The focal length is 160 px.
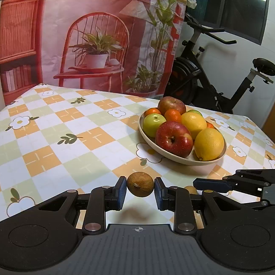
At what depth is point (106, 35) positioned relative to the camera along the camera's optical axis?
0.744m

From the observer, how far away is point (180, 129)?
9.76 inches

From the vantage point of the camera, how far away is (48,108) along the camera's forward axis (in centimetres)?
35.5

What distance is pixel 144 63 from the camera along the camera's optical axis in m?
1.061

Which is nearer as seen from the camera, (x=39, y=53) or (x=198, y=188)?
(x=198, y=188)

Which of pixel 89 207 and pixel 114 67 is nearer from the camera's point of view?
pixel 89 207

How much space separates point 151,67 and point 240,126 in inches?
33.60

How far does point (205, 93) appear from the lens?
1224 millimetres

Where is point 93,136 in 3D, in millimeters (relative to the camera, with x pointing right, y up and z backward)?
(-85, 2, -297)

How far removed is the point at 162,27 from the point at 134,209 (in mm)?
1191

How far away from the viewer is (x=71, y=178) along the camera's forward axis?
209 mm

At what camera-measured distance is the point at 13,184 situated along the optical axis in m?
0.173

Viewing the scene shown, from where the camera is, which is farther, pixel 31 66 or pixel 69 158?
pixel 31 66

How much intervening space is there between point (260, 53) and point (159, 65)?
3.122 ft

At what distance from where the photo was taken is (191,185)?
0.755 ft

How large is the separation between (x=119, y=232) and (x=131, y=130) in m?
0.282

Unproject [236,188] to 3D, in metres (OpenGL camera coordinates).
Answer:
(0.134, -0.067, -0.176)
